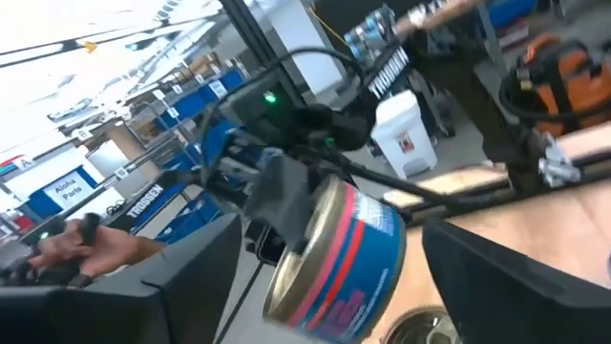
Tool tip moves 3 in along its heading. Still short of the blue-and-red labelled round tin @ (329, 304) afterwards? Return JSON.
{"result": false}

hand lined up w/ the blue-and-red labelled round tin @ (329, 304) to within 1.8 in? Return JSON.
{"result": false}

